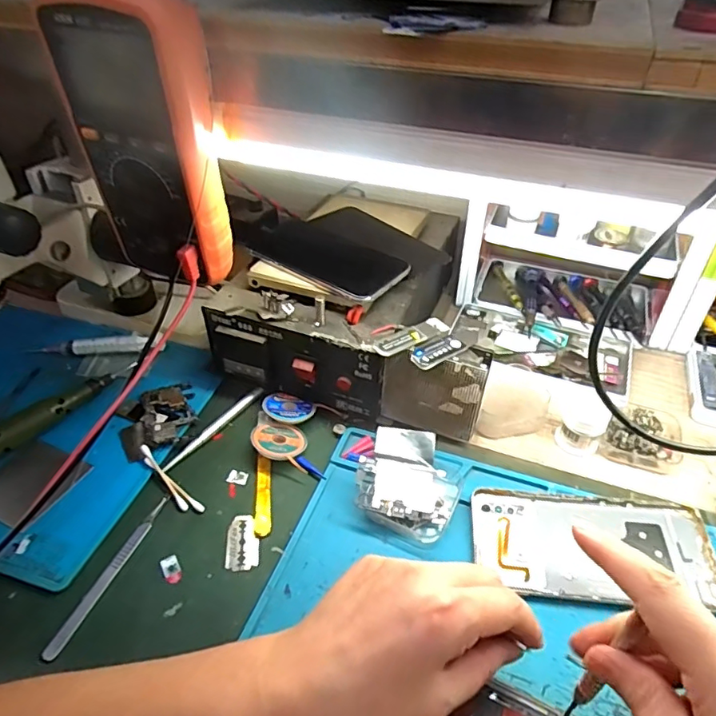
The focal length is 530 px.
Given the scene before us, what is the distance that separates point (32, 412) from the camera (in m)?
0.428

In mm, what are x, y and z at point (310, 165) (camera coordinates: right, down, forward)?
(-38, -154, 422)

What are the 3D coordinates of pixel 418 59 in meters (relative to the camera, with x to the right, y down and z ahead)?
(0.032, -0.156, 0.275)

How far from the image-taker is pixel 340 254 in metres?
0.513

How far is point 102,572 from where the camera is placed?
0.356m

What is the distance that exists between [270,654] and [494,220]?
435 millimetres

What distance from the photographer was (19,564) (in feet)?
1.176

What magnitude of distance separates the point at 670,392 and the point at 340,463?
0.322 meters

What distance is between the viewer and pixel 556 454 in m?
0.441

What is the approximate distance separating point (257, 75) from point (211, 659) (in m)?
0.343

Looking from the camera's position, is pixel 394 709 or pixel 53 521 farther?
pixel 53 521

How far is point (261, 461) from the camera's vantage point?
0.424 metres

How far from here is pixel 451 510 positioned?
383mm

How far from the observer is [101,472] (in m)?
0.420

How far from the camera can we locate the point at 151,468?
16.63 inches

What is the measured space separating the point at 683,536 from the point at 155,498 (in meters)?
0.384

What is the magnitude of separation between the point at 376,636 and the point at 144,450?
0.257 m

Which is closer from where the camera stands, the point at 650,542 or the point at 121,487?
the point at 650,542

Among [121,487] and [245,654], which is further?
[121,487]

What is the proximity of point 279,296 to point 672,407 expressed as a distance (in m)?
0.370

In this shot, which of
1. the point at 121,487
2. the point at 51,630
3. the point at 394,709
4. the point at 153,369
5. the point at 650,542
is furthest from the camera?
the point at 153,369

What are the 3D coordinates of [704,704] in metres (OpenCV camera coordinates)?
(0.122, 0.122, 0.186)

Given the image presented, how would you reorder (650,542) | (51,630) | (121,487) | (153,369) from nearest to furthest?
(51,630) → (650,542) → (121,487) → (153,369)
